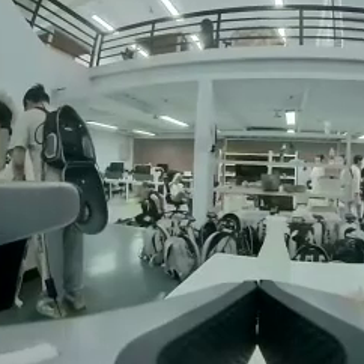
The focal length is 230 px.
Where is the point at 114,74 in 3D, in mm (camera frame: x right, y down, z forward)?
(-1270, -1862, 3970)

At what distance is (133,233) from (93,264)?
4.106ft

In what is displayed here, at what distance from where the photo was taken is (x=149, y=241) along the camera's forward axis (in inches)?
99.69

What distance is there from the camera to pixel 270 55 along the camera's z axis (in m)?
2.636

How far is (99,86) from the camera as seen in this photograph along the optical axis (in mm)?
4150

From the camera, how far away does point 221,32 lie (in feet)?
10.834

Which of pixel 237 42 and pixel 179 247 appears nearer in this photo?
pixel 179 247

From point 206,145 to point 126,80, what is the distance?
6.247 feet

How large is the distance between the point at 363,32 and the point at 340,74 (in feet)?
3.231

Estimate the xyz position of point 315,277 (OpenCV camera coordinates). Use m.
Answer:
(0.388, 0.308, 0.588)

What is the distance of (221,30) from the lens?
10.489 ft

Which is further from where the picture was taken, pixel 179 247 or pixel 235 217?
pixel 235 217

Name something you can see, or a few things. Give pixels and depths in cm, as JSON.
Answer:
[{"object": "table", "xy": [308, 277], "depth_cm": 59.4}]

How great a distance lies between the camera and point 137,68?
364.3cm

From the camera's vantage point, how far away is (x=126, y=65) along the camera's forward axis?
12.272 feet

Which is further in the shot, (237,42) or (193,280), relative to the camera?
(237,42)

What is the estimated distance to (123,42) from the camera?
4.357 meters

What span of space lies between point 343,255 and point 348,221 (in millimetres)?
877
